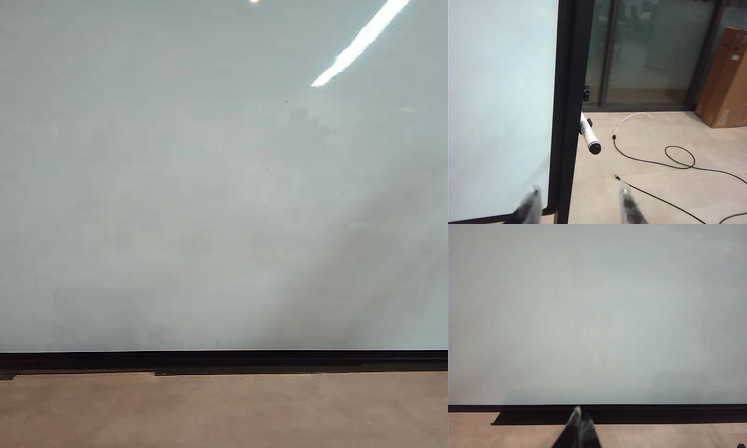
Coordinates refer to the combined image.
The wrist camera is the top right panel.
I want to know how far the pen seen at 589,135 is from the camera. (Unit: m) Depth: 0.271 m.
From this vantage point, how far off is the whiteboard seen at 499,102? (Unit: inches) The whiteboard seen at 499,102 sits about 10.3 in away.
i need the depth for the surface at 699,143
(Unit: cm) Depth: 191.8 cm.
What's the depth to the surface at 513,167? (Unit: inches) That's 12.2 in.
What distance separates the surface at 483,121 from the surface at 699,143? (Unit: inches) Roughly 77.6 in.
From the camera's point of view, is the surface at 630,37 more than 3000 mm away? No.
